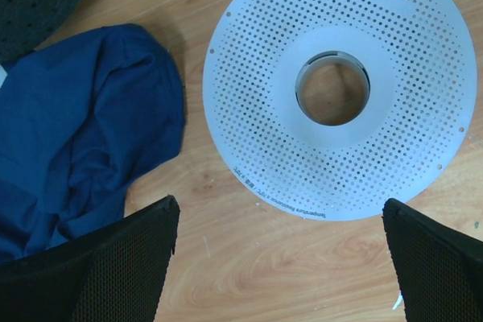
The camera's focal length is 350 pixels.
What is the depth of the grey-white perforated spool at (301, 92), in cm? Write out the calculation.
Physical span ≈ 19.8 cm
Opposite edges: (204, 92), (476, 92)
Span in the image = 476 - 204 = 272 px
Distance from the camera = focal length · physical span / span in the image = 350 · 19.8 / 272 = 25.5 cm
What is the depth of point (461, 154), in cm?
30.9
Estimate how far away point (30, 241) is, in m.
0.361
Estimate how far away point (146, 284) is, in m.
0.116
